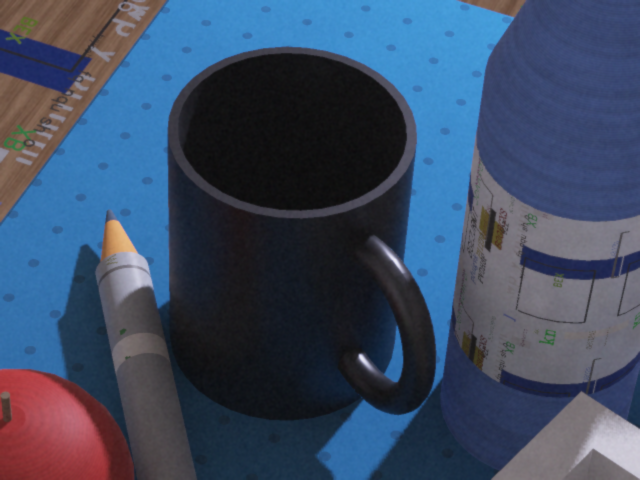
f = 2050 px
[request] Checking: how far is the mug at (291, 274) from my camera right now? Answer in a sentence.
[reply] I'd say 59.9 centimeters.
[request] Which is further into the scene, the spot at (465, 162) or the spot at (472, 255)? Answer in a sentence.
[reply] It would be the spot at (465, 162).
[request] Distance from camera: which is greater, the spot at (200, 298) or the spot at (629, 164)? Answer in a sentence.
[reply] The spot at (200, 298) sits farther back.
[request] Judging from the image, how far is the mug at (291, 274) from the spot at (629, 164)? Answer in a sentence.
[reply] I get 11.2 centimeters.
[request] How far from the camera would you say the spot at (569, 266) is? Tell me briefly.
[reply] Somewhere near 56.7 centimeters.
[request] Determine whether the spot at (629, 303) is located at a distance greater than 30 centimeters from the camera.
[reply] yes
